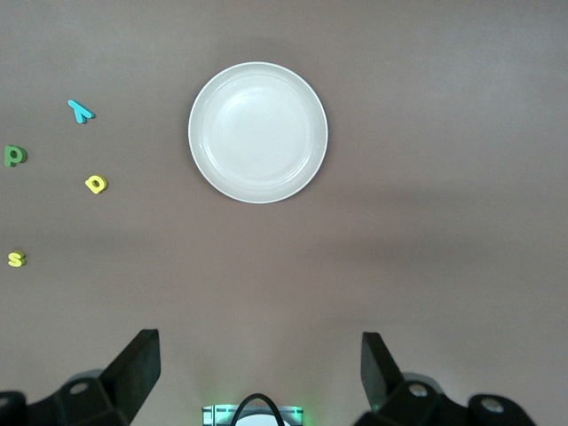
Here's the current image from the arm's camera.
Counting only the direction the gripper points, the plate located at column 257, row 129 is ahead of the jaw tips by 363 mm.
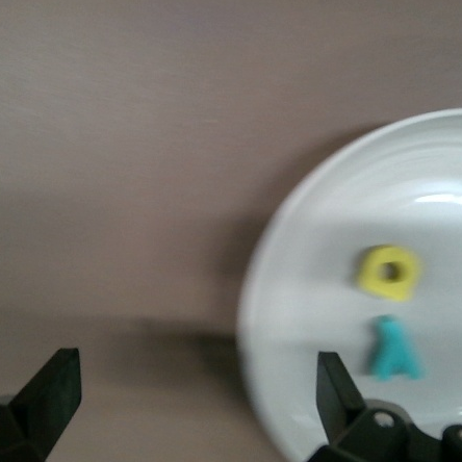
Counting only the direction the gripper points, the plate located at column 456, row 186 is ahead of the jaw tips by 38 mm.
